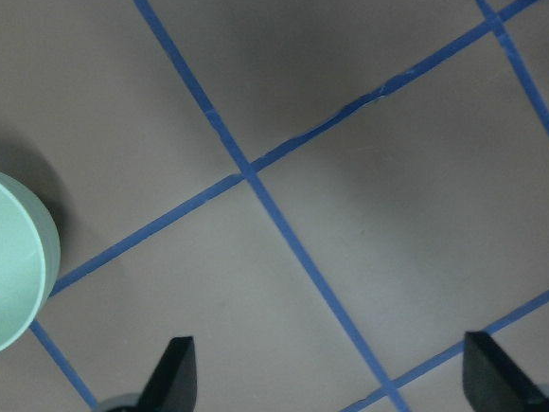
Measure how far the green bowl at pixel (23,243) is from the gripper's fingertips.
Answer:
31.9 centimetres.
